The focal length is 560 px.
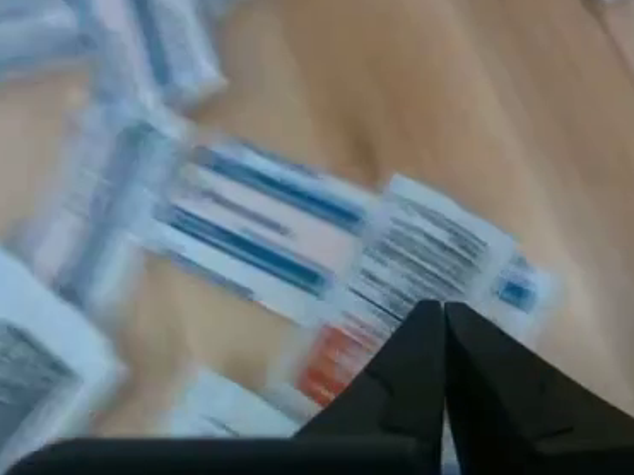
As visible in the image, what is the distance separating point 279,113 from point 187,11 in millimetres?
40

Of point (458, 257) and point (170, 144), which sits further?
point (170, 144)

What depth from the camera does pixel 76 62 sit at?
0.505 feet

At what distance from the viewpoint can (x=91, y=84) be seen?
0.495 feet

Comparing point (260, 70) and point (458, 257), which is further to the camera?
point (260, 70)

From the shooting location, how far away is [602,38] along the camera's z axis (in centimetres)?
12.8

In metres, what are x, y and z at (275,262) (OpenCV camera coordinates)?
(-0.009, 0.006, 0.130)

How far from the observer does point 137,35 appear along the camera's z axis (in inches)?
5.98

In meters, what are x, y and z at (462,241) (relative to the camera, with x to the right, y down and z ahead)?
(0.033, 0.001, 0.122)

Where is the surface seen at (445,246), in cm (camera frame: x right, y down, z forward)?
(2.9, 0.2, 12.2)

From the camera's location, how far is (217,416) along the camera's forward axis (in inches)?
4.85

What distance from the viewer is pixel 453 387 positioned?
3.46 inches

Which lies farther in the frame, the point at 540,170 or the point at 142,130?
the point at 142,130

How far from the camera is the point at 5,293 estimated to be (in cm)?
13.7

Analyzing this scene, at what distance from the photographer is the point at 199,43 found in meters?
0.148

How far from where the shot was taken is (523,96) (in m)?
0.128

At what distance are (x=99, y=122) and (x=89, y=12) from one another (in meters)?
0.034

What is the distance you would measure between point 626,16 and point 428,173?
65 millimetres

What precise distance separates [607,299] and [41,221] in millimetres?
133

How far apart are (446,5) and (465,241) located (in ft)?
0.208

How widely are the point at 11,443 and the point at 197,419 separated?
0.040 meters
